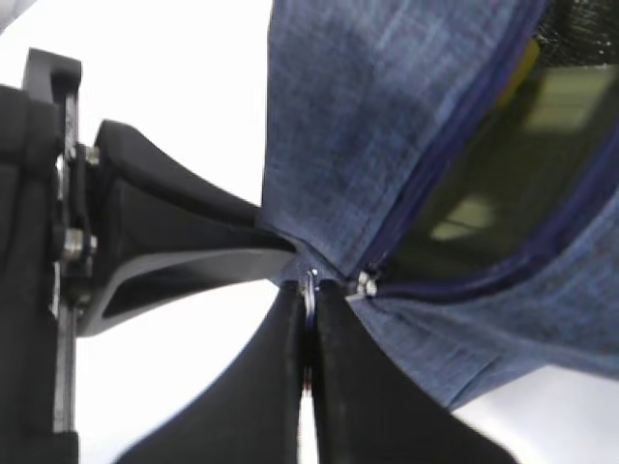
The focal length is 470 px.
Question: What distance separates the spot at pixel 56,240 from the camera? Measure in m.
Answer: 0.133 m

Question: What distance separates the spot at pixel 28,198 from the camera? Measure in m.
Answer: 0.127 m

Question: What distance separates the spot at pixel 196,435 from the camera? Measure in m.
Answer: 0.061 m

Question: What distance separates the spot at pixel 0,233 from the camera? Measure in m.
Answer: 0.118 m

